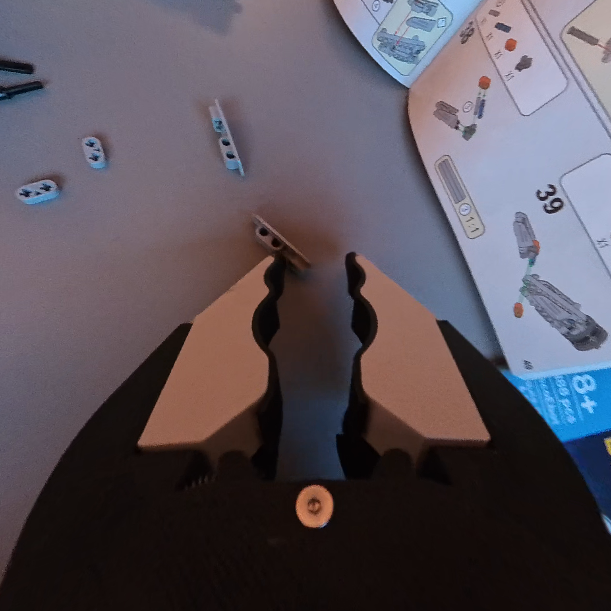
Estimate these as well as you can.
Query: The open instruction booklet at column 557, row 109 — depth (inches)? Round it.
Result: 5 inches
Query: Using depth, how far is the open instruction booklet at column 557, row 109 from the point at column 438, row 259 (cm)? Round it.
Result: 8 centimetres
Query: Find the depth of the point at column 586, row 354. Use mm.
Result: 130 millimetres
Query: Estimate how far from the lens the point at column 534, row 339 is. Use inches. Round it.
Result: 6 inches
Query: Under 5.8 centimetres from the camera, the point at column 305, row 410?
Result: no
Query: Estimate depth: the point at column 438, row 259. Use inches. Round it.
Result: 7 inches
